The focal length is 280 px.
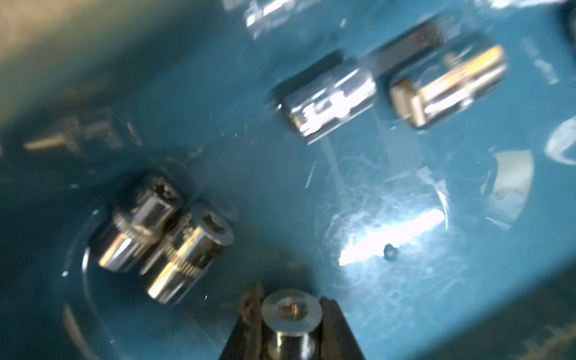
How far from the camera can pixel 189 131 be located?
90mm

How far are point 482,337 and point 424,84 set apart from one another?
0.101m

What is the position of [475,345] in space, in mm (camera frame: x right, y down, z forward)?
(76, 62, 116)

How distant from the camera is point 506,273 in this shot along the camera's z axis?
111 millimetres

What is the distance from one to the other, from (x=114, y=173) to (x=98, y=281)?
3.6 cm

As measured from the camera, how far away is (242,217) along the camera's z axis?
0.096 meters

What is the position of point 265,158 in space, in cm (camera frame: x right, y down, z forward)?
(-0.8, -0.7, 9.3)

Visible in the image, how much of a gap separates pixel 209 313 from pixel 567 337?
14.0 cm

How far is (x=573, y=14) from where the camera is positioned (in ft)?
0.289

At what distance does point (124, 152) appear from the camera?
0.295 ft

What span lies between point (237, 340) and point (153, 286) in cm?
3.0

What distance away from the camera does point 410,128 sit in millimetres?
95

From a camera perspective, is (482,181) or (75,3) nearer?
(75,3)

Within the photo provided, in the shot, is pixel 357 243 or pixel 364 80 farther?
pixel 357 243

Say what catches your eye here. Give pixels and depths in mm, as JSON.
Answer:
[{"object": "socket", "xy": [290, 346], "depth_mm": 78}]

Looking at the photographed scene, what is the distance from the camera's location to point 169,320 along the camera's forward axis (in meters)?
0.101

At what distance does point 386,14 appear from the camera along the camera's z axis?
0.086m
